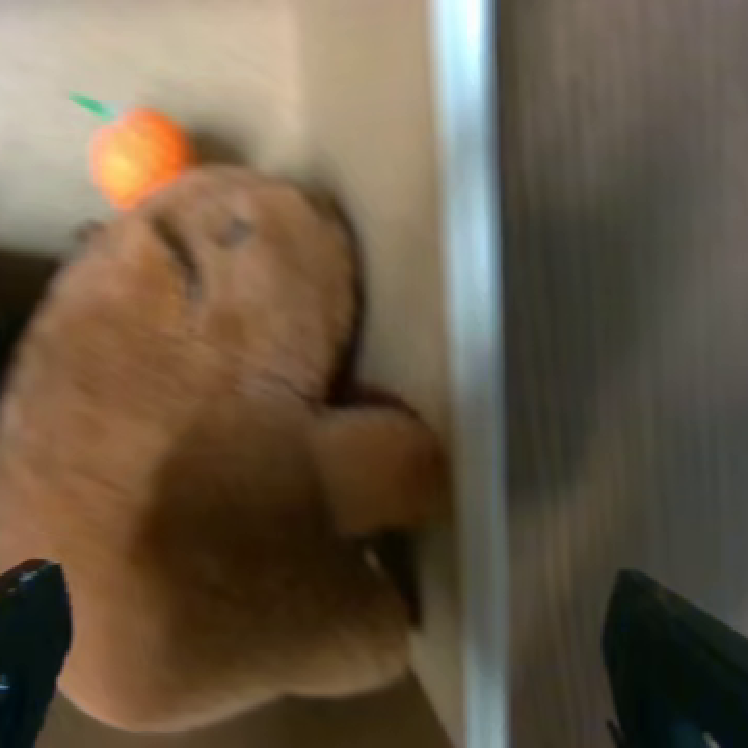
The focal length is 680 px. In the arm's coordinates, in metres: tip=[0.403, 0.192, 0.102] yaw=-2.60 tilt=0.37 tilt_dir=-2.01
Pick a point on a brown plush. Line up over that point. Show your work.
Brown plush: at (179, 476)
Spot straight below the gripper: (276, 524)
Error right in the picture ≈ -0.017 m
Error up in the picture ≈ 0.009 m
Picture right, in the arm's axes = (cos(yaw), sin(yaw)) = (cos(-2.60), sin(-2.60)) = (-0.857, -0.516)
Picture up, in the arm's axes = (-sin(yaw), cos(yaw)) = (0.516, -0.857)
Move = error right × picture right + error up × picture up = -0.017 × (-0.857, -0.516) + 0.009 × (0.516, -0.857) = (0.019, 0.001) m
New position = tip + move = (0.403, 0.192) + (0.019, 0.001) = (0.422, 0.193) m
Distance to move = √(0.019² + 0.001²) = 0.019 m
Lined up before the move (within 0.02 m)? 0.019 < 0.02, so yes
